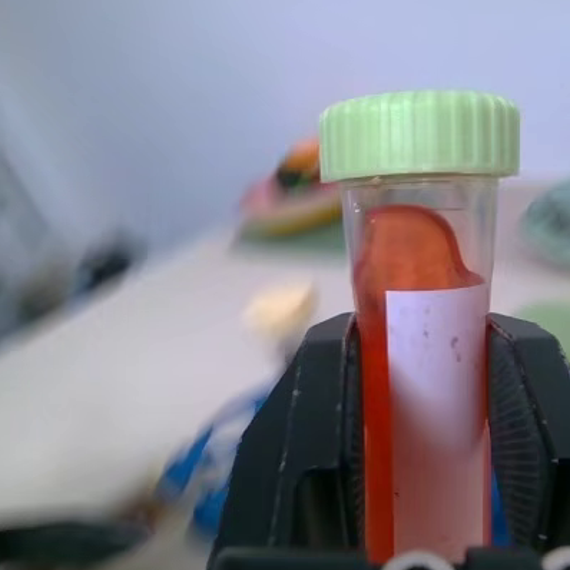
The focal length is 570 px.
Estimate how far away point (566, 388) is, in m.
0.07
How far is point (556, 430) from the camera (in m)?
0.07
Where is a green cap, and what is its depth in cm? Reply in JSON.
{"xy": [400, 133], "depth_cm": 8.0}
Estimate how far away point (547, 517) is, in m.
0.07
